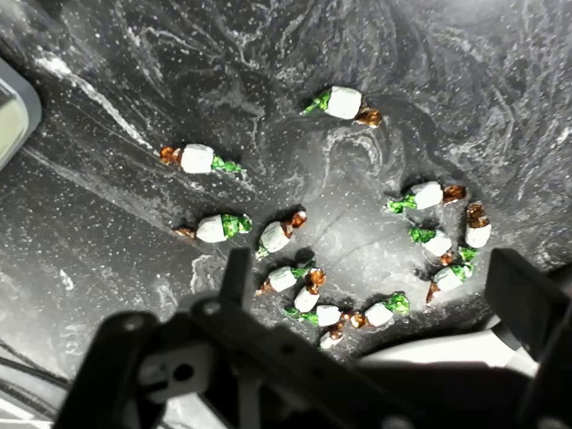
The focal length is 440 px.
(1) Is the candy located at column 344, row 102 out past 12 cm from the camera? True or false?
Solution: True
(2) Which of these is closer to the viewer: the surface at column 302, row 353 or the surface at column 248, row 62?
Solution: The surface at column 302, row 353
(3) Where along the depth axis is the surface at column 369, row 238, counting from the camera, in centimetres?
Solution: 38.4 cm
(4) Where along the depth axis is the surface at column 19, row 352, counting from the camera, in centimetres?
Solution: 45.4 cm
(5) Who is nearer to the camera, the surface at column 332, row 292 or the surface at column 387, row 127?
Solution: The surface at column 387, row 127
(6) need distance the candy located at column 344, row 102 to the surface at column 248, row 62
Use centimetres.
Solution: 7.0 cm
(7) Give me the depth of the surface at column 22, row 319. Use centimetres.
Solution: 42.6 cm
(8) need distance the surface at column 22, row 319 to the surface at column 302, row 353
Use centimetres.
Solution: 43.2 cm
